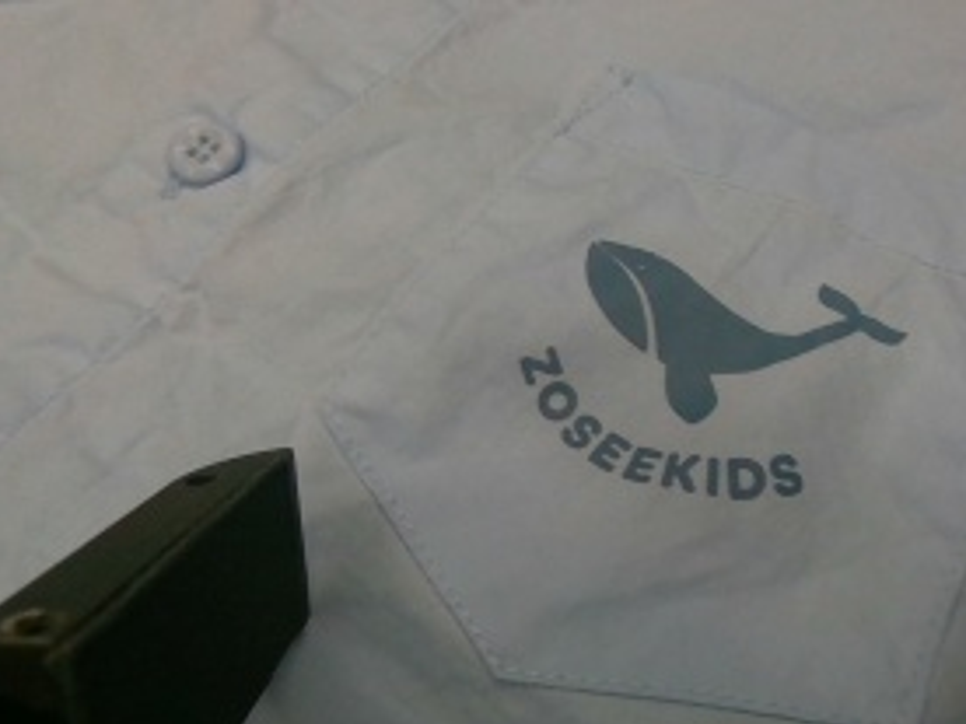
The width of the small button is 0.013 meters.
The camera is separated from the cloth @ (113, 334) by 0.112 meters.
